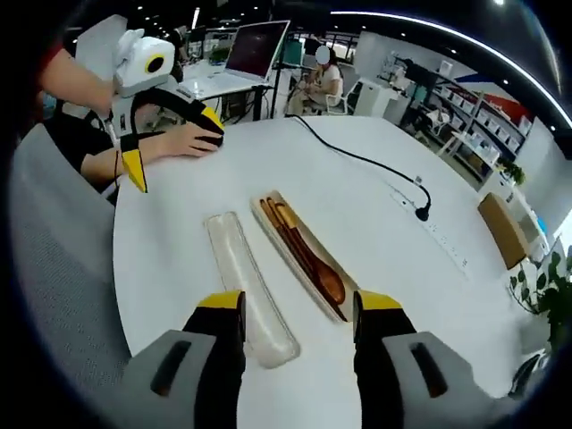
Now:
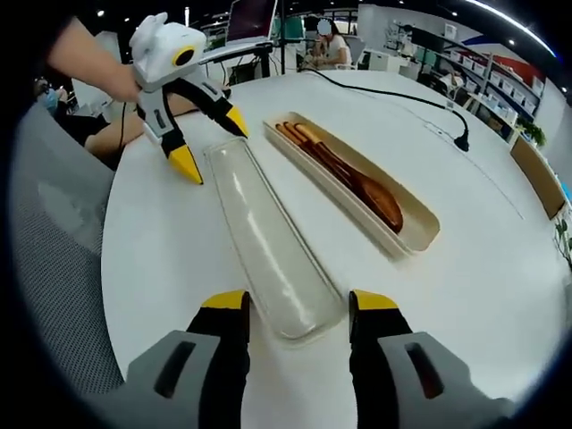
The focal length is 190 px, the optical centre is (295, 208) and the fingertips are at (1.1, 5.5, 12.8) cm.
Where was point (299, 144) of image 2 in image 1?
[278, 226]
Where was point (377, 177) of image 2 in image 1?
[332, 265]
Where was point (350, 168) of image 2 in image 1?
[313, 255]
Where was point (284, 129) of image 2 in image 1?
[267, 206]
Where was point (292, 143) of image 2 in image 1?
[271, 225]
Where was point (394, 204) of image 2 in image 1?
[341, 284]
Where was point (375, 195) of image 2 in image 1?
[327, 278]
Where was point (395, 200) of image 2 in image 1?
[342, 282]
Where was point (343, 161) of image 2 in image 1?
[309, 247]
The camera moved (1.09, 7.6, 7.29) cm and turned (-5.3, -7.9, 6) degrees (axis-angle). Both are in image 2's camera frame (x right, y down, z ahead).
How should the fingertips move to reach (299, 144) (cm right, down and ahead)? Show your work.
Same point in image 1: (278, 226)
Lens distortion: small
With the camera's turn undone = (278, 226) rotated by (5.3, 7.9, -6) degrees = (305, 209)
Disparity in y = 209 - 144 = 65 px
Pixels from centre = 209 - 208 = 1 px
Depth = (focal length * move down - pixels from centre * move ahead) / disparity = (190 * 7.6 - 1 * 7.29) / 65 = (1444 - 7.29) / 65 = 1436.71 / 65 = 22.1 cm
Right of the camera ~ 0.5 cm
Down from the camera ~ -7.8 cm
Offset = (right, down, depth) - fingertips = (0.5, -7.8, 22.1) - (1.1, 5.5, 12.8) = (-0.6, -13.3, 9.3) cm
Between the fingers? no
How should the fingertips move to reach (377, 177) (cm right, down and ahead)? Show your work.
Same point in image 1: (332, 265)
Lens distortion: too large to triangulate
Depth ~ 16.8 cm
Right of the camera ~ 7.9 cm
Down from the camera ~ -3.0 cm
Offset = (right, down, depth) - fingertips = (7.9, -3.0, 16.8) - (1.1, 5.5, 12.8) = (6.8, -8.5, 4.0) cm
Between the fingers? no
